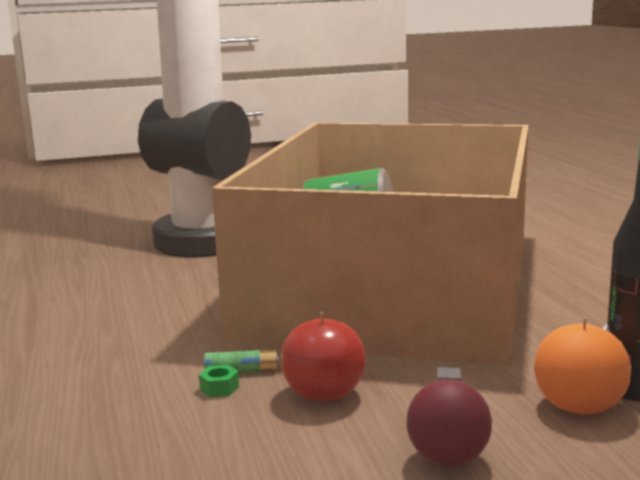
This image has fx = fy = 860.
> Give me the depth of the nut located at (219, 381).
About 79.5 centimetres from the camera.
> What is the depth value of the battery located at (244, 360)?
Estimated at 83.6 centimetres.
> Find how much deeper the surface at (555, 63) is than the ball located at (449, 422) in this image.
My estimate is 287.9 centimetres.
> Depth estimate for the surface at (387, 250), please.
It's roughly 83.9 centimetres from the lens.
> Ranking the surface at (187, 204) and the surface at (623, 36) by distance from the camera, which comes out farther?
Farther: the surface at (623, 36)
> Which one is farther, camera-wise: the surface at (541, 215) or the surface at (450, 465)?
It would be the surface at (541, 215).
